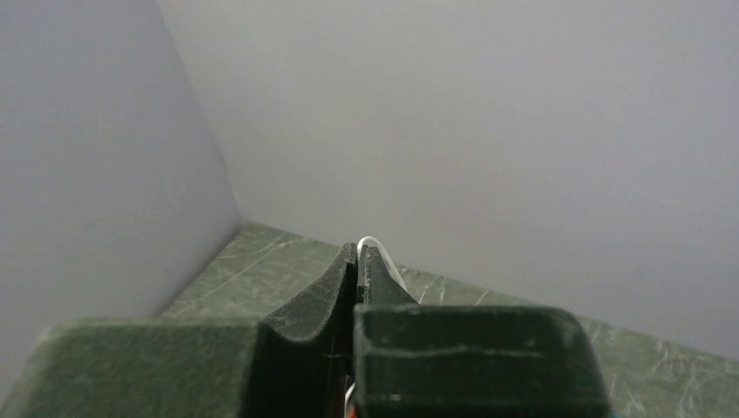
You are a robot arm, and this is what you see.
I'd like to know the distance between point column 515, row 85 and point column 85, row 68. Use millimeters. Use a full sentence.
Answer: The actual distance between point column 515, row 85 and point column 85, row 68 is close to 665 mm.
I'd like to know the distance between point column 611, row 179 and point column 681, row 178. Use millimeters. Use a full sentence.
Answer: The actual distance between point column 611, row 179 and point column 681, row 178 is close to 81 mm.
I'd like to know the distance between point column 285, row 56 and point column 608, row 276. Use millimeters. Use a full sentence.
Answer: The actual distance between point column 285, row 56 and point column 608, row 276 is close to 679 mm.
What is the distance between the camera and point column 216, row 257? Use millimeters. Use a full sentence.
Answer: Measured from the camera, point column 216, row 257 is 913 mm away.
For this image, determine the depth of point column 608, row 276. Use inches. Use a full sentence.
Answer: Measured from the camera, point column 608, row 276 is 25.7 in away.
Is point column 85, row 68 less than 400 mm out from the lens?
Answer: No.
